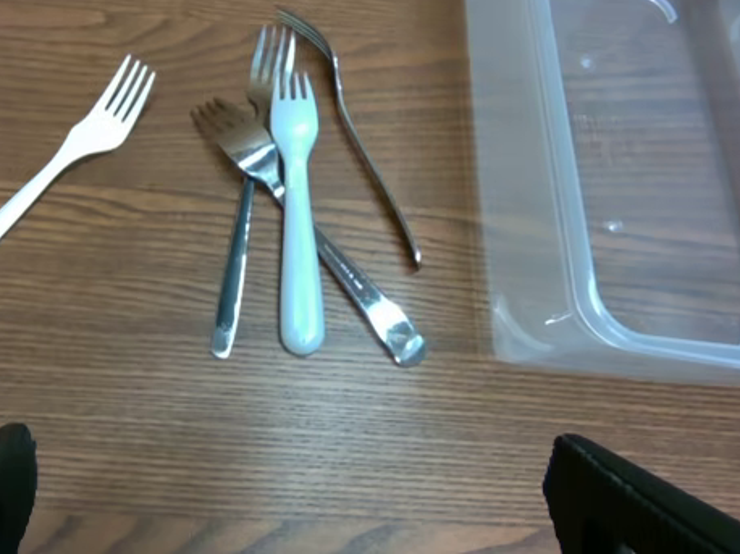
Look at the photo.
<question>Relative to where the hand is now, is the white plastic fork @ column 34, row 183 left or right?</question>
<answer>left</answer>
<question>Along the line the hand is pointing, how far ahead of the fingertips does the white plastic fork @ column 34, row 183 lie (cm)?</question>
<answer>19.7</answer>
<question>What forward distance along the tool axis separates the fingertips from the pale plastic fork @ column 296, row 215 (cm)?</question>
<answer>19.0</answer>
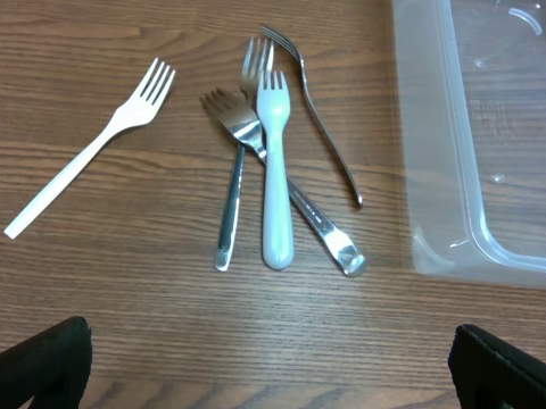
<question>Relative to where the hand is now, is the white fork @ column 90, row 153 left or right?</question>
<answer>left</answer>
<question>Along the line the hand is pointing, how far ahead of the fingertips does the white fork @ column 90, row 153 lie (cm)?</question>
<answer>19.4</answer>
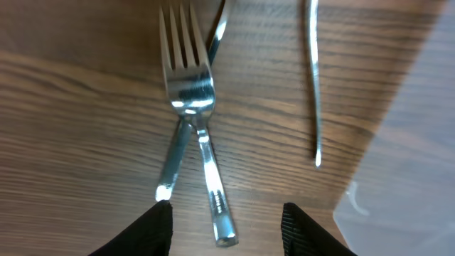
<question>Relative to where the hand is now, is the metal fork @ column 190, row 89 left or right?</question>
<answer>left</answer>
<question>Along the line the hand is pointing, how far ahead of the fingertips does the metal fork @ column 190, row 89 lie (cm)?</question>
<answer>5.4</answer>
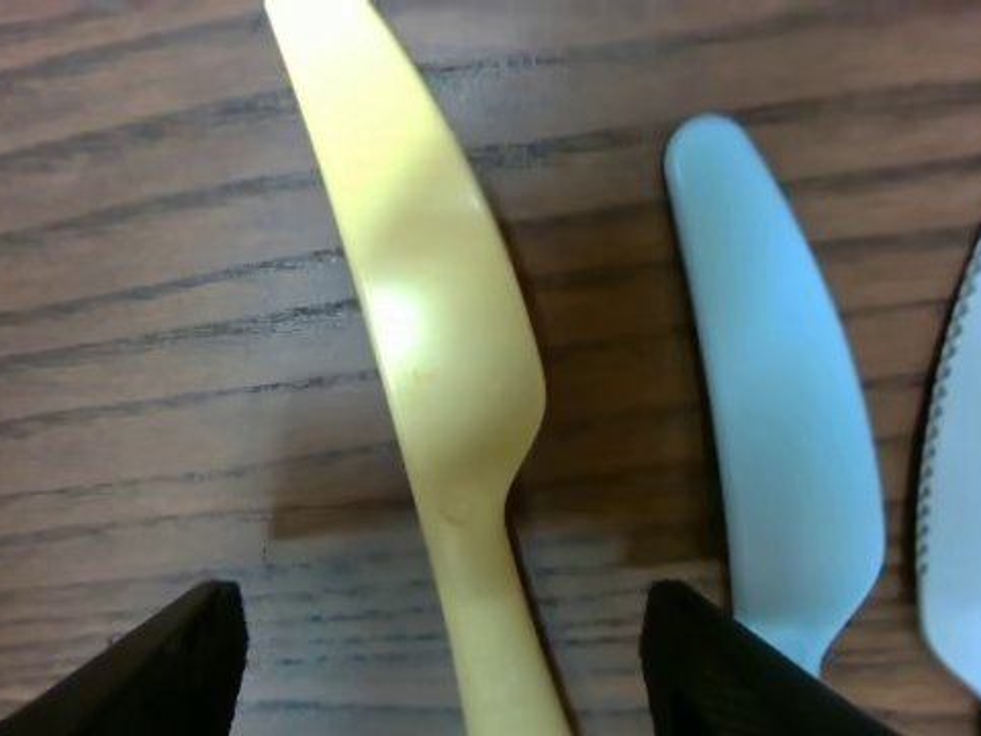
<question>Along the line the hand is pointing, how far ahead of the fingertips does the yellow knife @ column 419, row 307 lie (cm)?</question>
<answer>1.9</answer>
